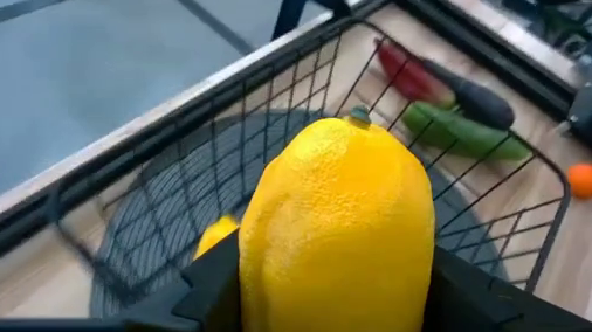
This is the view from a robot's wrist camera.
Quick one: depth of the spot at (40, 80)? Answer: approx. 1.380 m
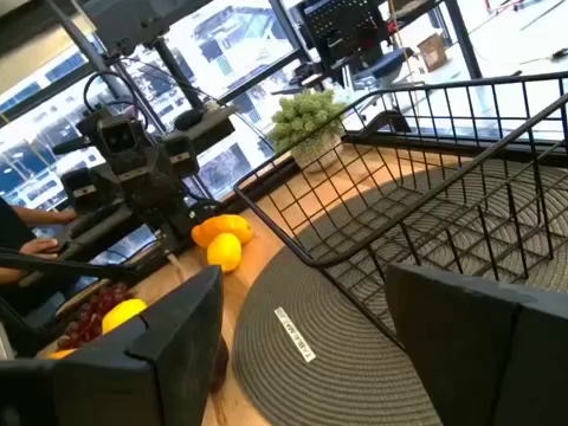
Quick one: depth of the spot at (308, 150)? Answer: approx. 0.686 m
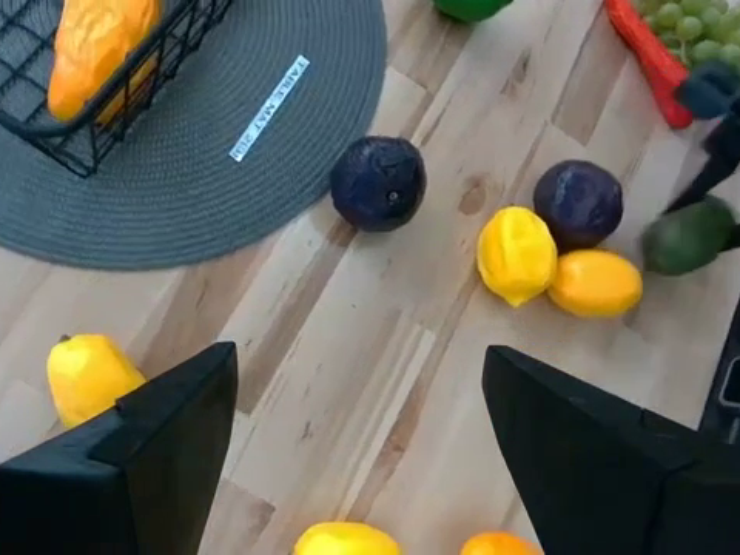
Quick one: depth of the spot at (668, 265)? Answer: approx. 0.388 m
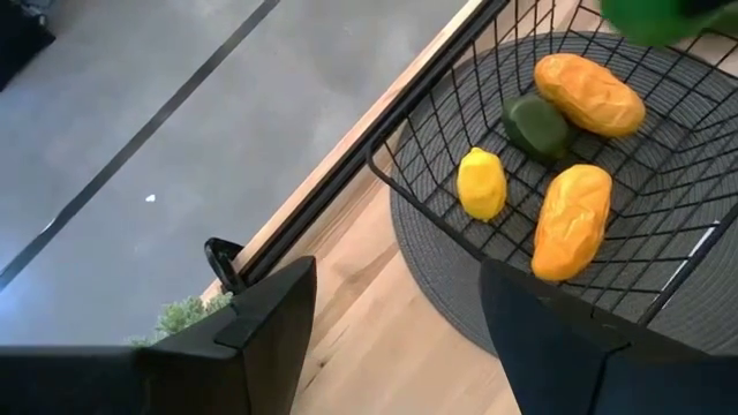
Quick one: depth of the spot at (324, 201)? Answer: approx. 0.418 m
